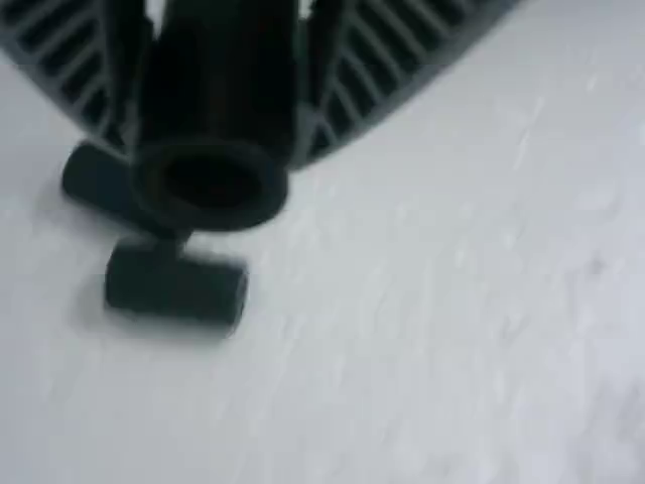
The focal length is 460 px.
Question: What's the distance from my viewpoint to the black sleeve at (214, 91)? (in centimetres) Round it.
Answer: 8

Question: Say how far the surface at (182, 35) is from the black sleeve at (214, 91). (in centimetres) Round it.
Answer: 1

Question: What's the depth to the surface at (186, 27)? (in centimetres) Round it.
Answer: 8

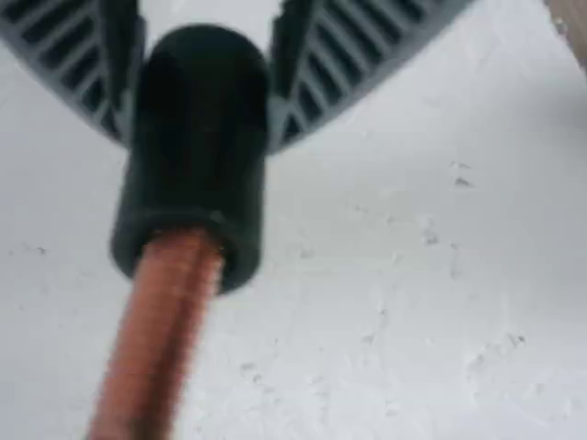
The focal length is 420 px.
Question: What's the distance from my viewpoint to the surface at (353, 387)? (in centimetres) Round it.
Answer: 20

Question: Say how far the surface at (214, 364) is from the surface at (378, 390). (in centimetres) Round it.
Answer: 8

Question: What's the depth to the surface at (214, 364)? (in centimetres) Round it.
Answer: 20

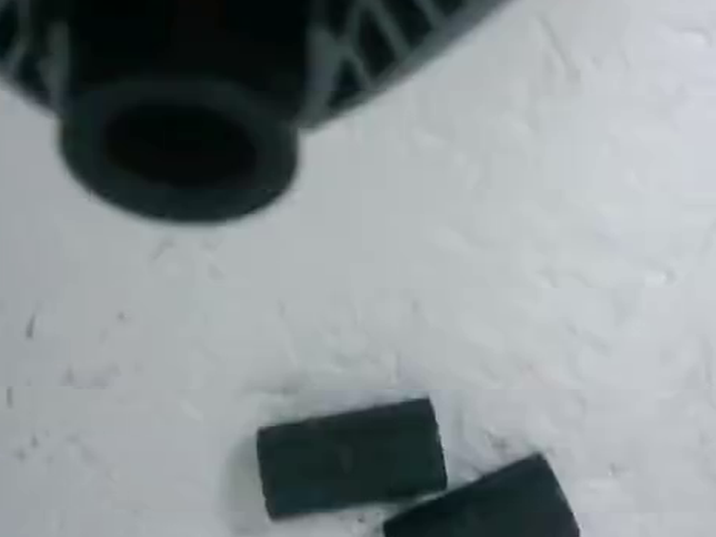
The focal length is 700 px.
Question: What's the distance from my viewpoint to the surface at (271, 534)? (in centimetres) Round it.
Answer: 25

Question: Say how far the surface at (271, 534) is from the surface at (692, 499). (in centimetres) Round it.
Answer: 14

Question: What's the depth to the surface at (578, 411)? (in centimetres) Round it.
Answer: 25

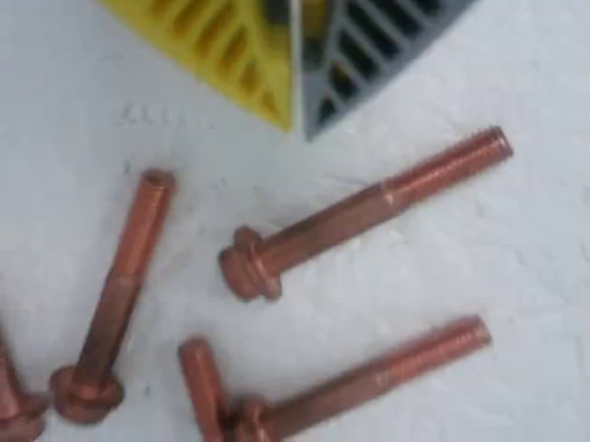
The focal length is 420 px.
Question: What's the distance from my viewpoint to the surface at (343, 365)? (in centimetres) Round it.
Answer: 16

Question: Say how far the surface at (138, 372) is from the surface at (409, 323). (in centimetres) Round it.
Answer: 11

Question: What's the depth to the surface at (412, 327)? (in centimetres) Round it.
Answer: 16

